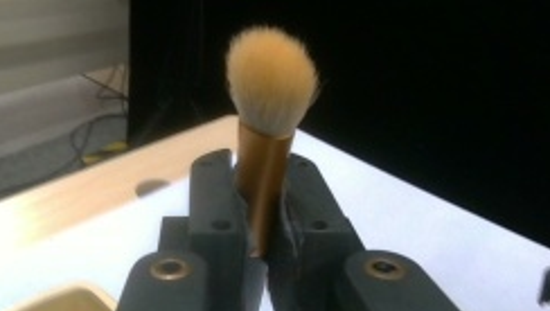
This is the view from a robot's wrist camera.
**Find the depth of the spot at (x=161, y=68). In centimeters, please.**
149.4

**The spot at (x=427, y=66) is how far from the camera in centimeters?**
117.6

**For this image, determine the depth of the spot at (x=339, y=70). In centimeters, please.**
129.0

